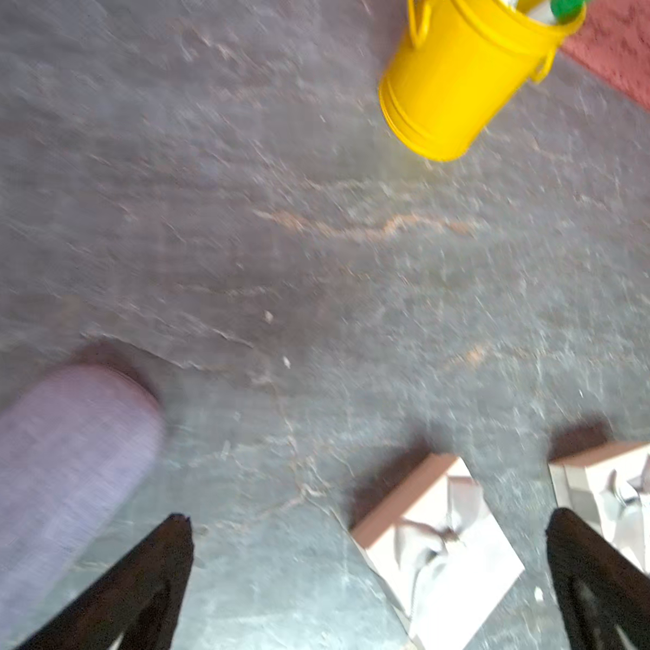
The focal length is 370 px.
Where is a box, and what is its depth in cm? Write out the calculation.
Location: (433, 545)
Opposite edges: (383, 588), (497, 522)
Span in the image = sqrt((497 - 383)^2 + (588 - 522)^2) = 132 px
Physical span: about 7.6 cm
Depth = focal length * physical span / span in the image = 370 * 7.6 / 132 = 21.3 cm
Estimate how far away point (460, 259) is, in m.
0.296
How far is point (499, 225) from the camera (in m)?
0.318
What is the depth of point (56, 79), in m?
0.216
